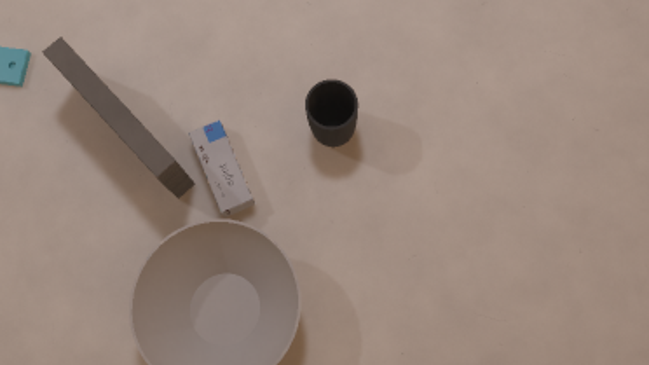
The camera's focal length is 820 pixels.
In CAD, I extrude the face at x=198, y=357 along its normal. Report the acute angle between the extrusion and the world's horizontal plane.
about 37 deg
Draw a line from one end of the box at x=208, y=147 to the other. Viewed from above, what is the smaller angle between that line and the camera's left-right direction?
about 66 deg
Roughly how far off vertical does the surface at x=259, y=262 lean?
about 36 deg
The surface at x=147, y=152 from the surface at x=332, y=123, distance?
about 16.3 cm
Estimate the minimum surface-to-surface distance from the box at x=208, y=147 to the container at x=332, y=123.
about 6.7 cm
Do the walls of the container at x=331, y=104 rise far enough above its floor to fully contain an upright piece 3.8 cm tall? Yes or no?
yes
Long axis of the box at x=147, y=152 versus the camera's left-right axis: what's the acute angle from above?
about 47 deg
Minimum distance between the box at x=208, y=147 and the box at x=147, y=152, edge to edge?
about 1.2 cm
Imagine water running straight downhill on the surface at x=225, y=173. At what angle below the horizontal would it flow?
about 0 deg
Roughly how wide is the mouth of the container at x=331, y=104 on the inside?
about 3.8 cm
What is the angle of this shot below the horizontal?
about 77 deg
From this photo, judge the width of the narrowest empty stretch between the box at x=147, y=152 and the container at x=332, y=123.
about 10.6 cm
